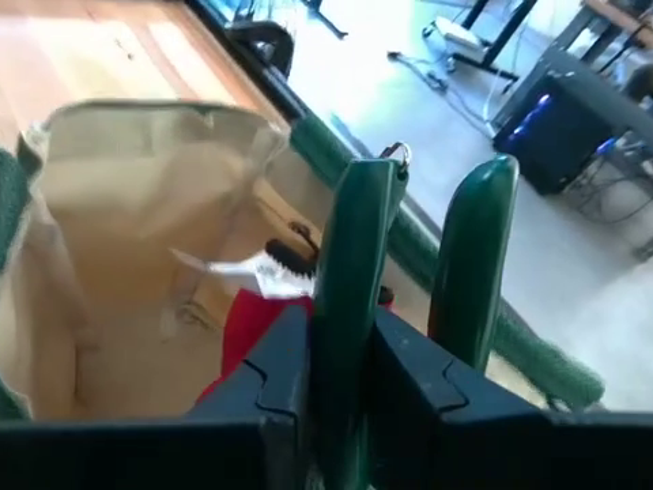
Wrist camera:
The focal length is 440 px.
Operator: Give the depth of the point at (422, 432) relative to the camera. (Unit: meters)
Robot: 0.065 m
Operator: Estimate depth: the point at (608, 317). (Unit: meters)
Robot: 2.050 m
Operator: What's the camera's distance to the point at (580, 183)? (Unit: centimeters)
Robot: 271.4 cm
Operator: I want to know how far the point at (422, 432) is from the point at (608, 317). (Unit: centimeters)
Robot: 236.4 cm
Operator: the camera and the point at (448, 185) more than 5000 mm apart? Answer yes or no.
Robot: No
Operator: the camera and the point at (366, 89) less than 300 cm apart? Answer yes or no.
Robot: Yes
